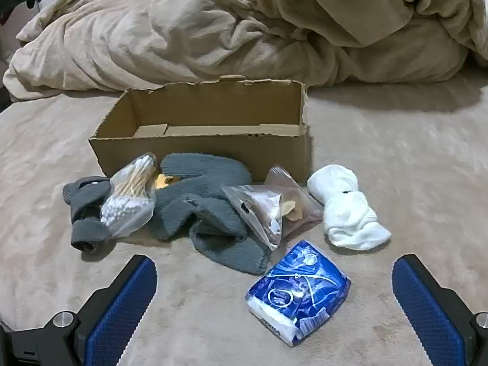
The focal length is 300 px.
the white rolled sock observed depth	26cm.
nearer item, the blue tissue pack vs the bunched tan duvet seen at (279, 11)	The blue tissue pack.
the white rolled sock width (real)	5cm.
